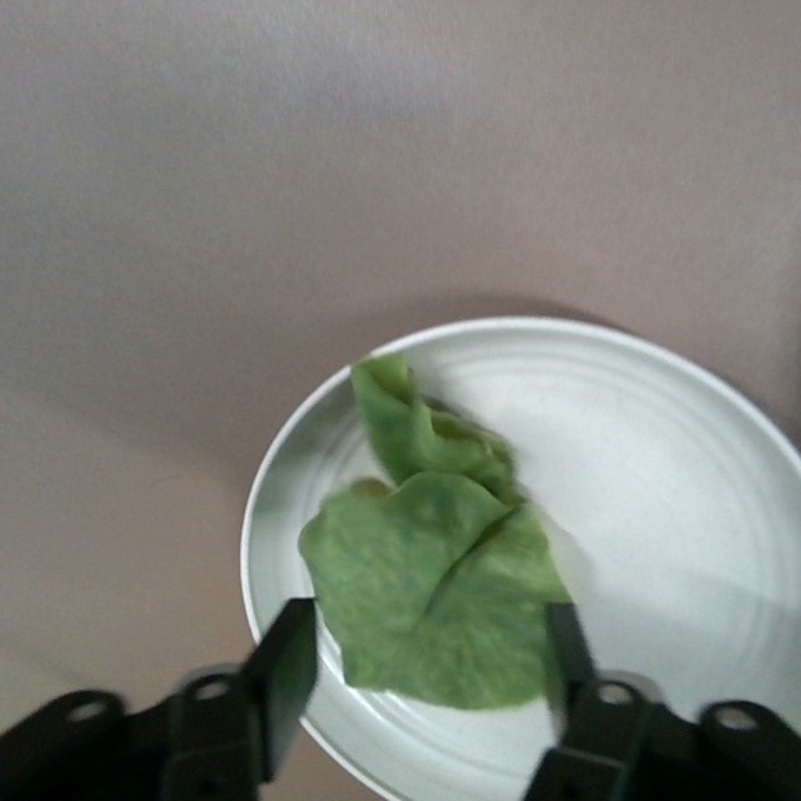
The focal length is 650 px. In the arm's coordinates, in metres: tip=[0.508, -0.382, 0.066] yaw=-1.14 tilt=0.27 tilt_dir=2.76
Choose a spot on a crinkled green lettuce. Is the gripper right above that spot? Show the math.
Crinkled green lettuce: at (434, 574)
Going straight down, the gripper lands at: (468, 559)
Gap right in the picture ≈ -0.011 m
Gap up in the picture ≈ -0.008 m
Picture right, in the arm's axes = (cos(yaw), sin(yaw)) = (cos(-1.14), sin(-1.14)) = (0.418, -0.909)
Picture up, in the arm's axes = (-sin(yaw), cos(yaw)) = (0.909, 0.418)
Move = gap right · picture right + gap up · picture up = -0.011 · (0.418, -0.909) + (-0.008) · (0.909, 0.418) = (-0.012, 0.007) m
Target = tip + move = (0.508, -0.382) + (-0.012, 0.007) = (0.496, -0.375) m
Length of the move = √((-0.012)² + 0.007²) = 0.014 m
Lined up (within 0.02 m)? 0.014 < 0.02, so yes
